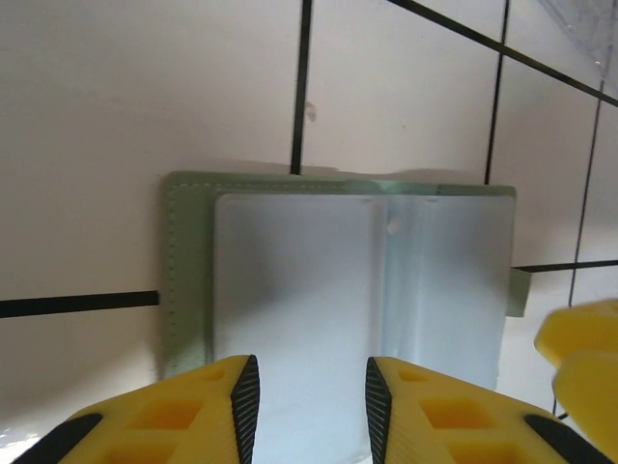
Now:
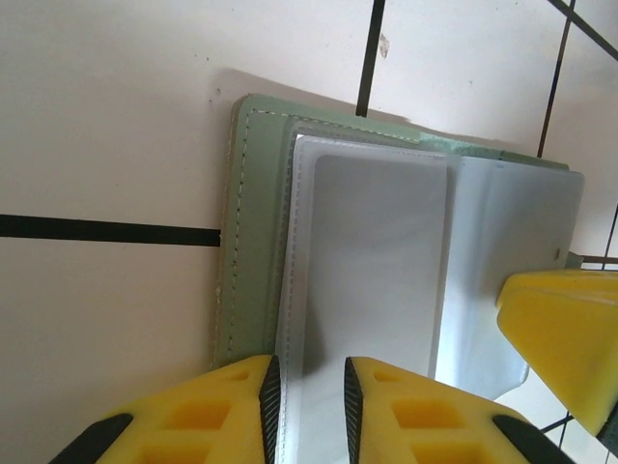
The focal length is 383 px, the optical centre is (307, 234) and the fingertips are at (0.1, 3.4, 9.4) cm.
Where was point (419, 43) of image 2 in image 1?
[346, 102]
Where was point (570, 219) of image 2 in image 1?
[509, 240]
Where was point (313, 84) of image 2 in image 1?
[245, 154]
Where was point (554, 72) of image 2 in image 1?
[493, 102]
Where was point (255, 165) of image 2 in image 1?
[183, 230]
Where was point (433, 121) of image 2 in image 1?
[368, 166]
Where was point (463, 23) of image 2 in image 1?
[390, 78]
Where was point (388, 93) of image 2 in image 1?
[320, 149]
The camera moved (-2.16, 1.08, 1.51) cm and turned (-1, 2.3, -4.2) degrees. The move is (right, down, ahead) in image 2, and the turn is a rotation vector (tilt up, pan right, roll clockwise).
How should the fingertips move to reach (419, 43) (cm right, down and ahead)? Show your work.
In image 1: (346, 102)
Lens distortion: small
Corrected for the turn = (346, 102) rotated by (1, -2.3, 4.2) degrees = (341, 98)
Parallax in x = 341 - 419 = -78 px
Pixels from centre = 341 - 307 = 34 px
Depth = (focal length * move right - pixels from centre * move ahead) / parallax = (383 * (-2.16) - 34 * 1.51) / (-78) = (-827.28 - 51.34) / (-78) = -878.62 / (-78) = 11.3 cm
Right of the camera = (x - centre x) * depth / focal length = (419 - 307) * 11.3 / 383 = 3.3 cm
Down from the camera = (y - centre y) * depth / focal length = (43 - 234) * 11.3 / 383 = -5.6 cm
From the fingertips = (right, down, depth) - fingertips = (3.3, -5.6, 11.3) - (0.1, 3.4, 9.4) = (3.2, -9.0, 1.9) cm
Between the fingers? no
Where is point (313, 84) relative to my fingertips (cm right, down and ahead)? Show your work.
In image 1: (245, 154)
Lens distortion: small
Corrected for the turn = (245, 154) rotated by (1, -2.3, 4.2) degrees = (235, 141)
Parallax in x = 235 - 313 = -78 px
Pixels from centre = 235 - 307 = -72 px
Depth = (focal length * move right - pixels from centre * move ahead) / parallax = (383 * (-2.16) - (-72) * 1.51) / (-78) = (-827.28 - (-108.72)) / (-78) = -718.56 / (-78) = 9.2 cm
Right of the camera = (x - centre x) * depth / focal length = (313 - 307) * 9.2 / 383 = 0.1 cm
Down from the camera = (y - centre y) * depth / focal length = (84 - 234) * 9.2 / 383 = -3.6 cm
From the fingertips = (right, down, depth) - fingertips = (0.1, -3.6, 9.2) - (0.1, 3.4, 9.4) = (0.0, -7.0, -0.2) cm
Between the fingers? no
